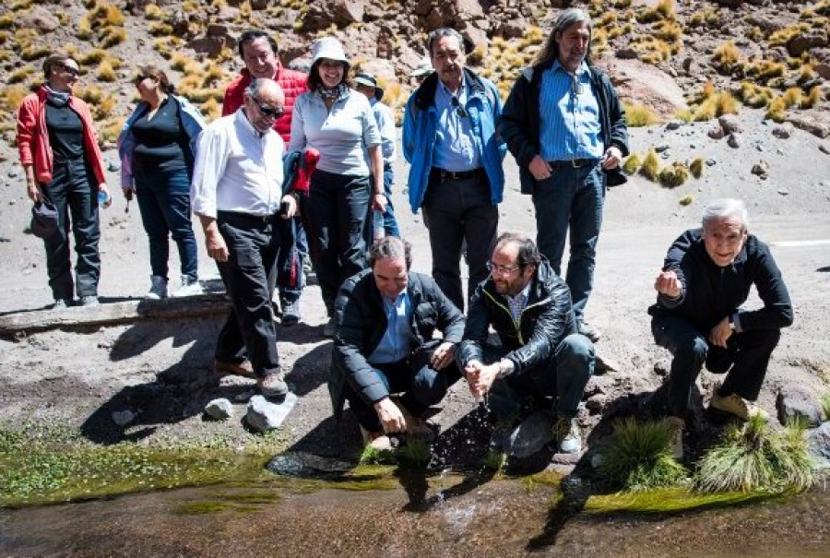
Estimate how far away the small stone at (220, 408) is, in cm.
552.7
